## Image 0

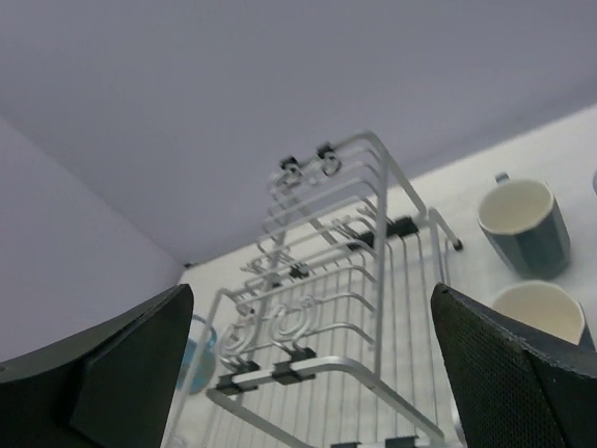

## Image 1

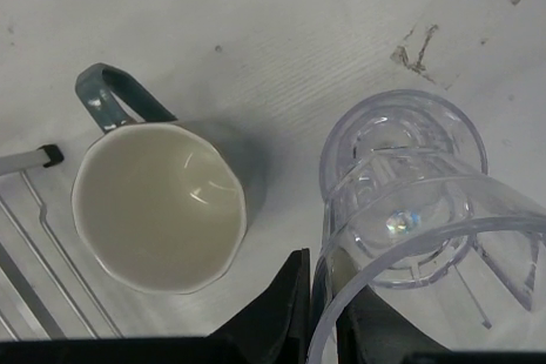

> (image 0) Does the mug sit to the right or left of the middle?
right
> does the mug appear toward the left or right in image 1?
left
